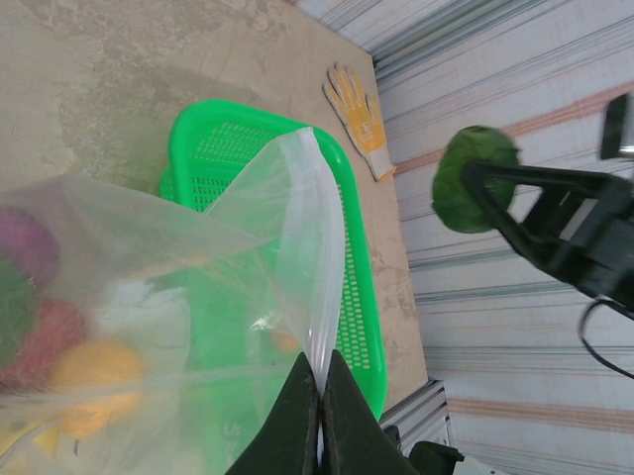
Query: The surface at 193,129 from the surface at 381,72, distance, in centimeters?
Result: 65.7 cm.
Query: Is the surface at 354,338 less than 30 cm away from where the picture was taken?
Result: No.
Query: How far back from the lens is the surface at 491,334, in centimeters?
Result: 75.5 cm.
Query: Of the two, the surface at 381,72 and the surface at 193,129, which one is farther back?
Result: The surface at 381,72.
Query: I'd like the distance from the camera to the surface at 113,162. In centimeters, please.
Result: 38.1 cm.
